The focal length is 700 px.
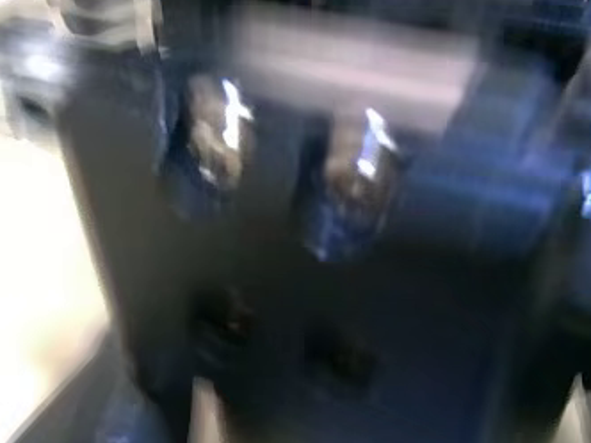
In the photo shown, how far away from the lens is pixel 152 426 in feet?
0.22

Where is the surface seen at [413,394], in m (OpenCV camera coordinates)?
(0.010, 0.014, 0.057)

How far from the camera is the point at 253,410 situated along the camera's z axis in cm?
6.5

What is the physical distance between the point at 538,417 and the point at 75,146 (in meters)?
0.05

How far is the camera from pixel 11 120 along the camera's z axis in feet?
0.21

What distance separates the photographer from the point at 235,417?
69 millimetres

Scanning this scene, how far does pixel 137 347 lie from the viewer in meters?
0.06

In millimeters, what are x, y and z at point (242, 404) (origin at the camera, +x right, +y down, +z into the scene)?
(-5, 17, 65)

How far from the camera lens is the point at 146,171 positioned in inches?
2.11

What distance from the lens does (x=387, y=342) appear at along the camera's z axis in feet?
0.18

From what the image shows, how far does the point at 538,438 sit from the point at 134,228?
0.152 ft

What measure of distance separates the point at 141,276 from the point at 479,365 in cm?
2.8

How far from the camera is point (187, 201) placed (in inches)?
2.11

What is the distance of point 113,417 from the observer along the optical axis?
0.06 metres

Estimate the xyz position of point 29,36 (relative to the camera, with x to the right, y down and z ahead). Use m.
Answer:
(-0.022, -0.015, 0.060)
